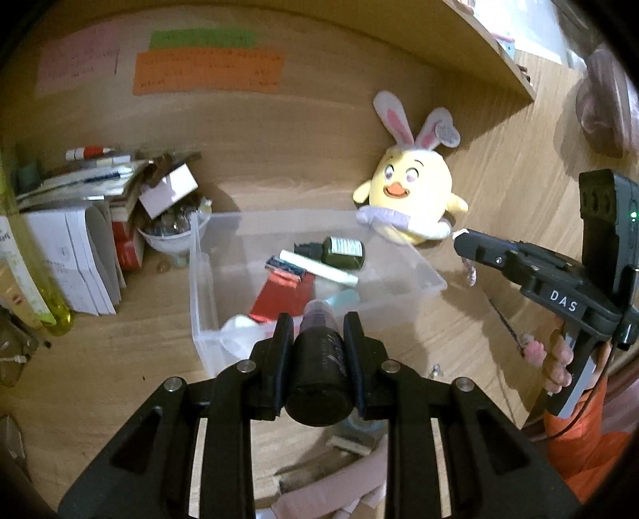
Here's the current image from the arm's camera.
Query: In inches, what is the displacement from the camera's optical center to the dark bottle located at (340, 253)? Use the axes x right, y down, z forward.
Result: 1.1, -0.3, 12.6
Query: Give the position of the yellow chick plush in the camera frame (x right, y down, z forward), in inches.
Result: 5.8, -4.7, 14.3
